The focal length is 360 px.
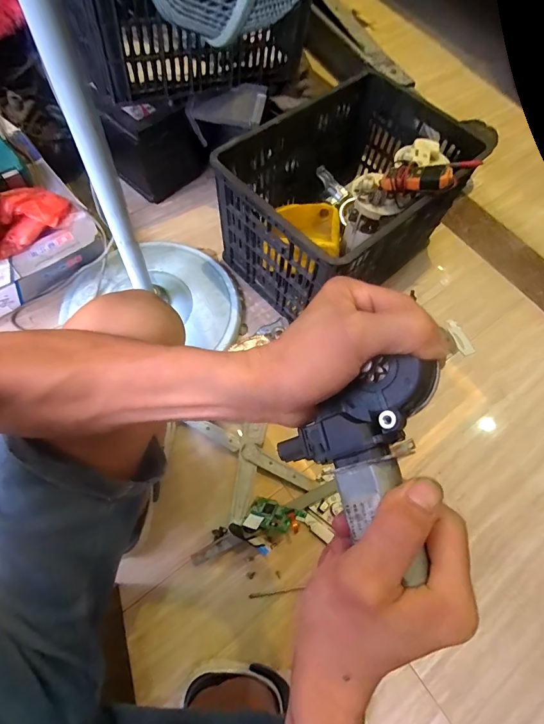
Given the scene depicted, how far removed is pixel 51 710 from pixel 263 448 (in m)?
0.44

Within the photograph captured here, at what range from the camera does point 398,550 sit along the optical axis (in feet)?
0.56

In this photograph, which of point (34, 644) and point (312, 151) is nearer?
point (34, 644)

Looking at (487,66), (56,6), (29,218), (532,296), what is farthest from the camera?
(487,66)

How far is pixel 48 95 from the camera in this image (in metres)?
0.91

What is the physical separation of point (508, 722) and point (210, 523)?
1.867 ft

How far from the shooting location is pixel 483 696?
0.58 m

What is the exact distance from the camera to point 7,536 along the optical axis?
0.30m

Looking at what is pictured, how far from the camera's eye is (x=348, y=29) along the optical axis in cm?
124.1

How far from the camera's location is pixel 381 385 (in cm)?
21.0

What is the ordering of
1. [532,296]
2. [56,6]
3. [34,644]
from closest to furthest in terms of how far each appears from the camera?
1. [34,644]
2. [56,6]
3. [532,296]

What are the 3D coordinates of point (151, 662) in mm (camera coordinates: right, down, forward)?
(-193, 484, 579)

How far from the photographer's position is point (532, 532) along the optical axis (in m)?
0.69

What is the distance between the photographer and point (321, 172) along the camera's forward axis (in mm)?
909

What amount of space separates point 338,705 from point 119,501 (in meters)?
0.25

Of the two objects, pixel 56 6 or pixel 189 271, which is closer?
pixel 56 6

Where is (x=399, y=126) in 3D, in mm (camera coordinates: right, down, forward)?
(294, -542, 829)

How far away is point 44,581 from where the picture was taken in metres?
0.32

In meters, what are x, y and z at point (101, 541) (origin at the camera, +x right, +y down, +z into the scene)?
(-0.161, 0.169, 0.338)

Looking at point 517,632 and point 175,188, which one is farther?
point 175,188

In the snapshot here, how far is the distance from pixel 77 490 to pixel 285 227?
514 millimetres

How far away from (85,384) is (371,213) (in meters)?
0.65

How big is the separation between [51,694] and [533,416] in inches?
35.31
